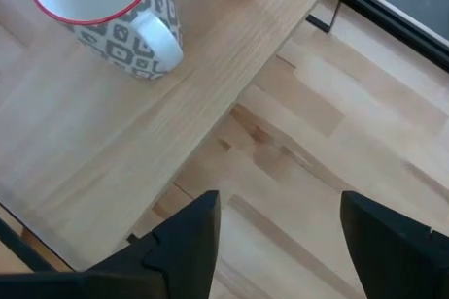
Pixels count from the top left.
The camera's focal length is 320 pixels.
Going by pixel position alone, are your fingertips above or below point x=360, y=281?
Above
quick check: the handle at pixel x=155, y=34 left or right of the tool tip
left
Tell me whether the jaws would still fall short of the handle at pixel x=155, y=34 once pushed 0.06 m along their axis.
Yes
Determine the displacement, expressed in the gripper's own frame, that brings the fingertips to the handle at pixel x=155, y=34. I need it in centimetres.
left by 7.8 / up by 5.6 / forward by 12.0
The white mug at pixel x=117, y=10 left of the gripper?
Yes
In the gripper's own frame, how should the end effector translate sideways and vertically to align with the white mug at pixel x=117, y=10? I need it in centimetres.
left by 9.8 / up by 7.0
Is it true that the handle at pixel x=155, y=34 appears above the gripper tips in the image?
Yes
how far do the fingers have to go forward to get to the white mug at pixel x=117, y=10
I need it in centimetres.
11.4
